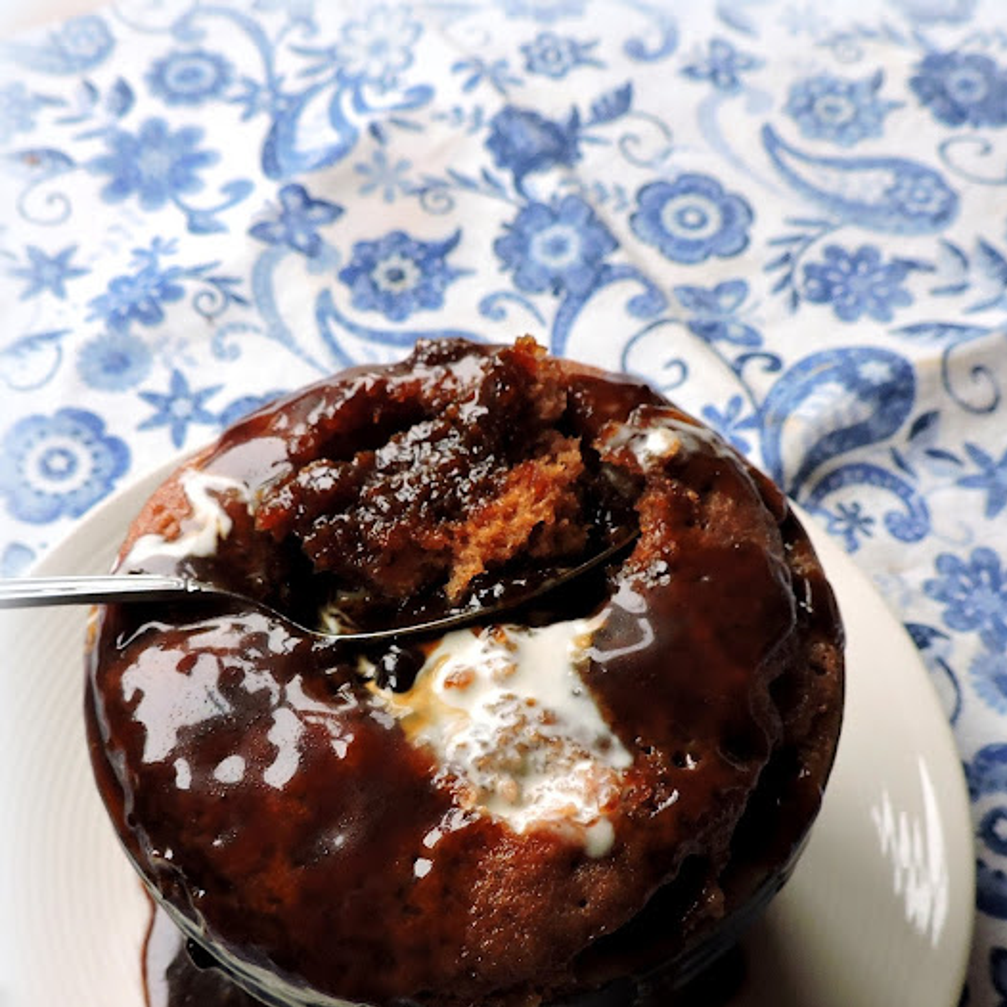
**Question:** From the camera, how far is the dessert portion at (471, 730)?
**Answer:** 250 millimetres

